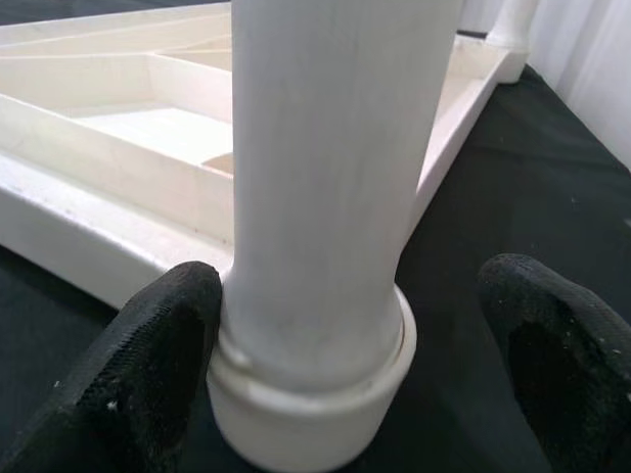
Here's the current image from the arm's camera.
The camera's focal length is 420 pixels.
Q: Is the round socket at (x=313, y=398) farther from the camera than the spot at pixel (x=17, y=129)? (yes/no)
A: no
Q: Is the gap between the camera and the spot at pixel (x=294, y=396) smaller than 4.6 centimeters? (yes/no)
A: no
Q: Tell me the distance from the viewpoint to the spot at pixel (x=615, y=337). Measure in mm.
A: It's roughly 63 millimeters from the lens.
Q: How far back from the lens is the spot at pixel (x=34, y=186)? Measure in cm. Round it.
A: Around 13 centimeters.
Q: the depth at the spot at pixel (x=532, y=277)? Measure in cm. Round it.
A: Approximately 8 centimeters.
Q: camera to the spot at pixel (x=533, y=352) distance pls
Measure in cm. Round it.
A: Depth: 8 centimeters.
